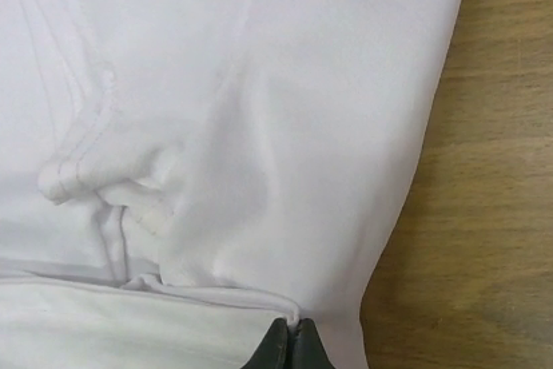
* **TCP to the white cloth at pixel column 158, row 112 along tool axis (m):** 0.09
* **lateral correction for the white cloth at pixel column 158, row 112:** left
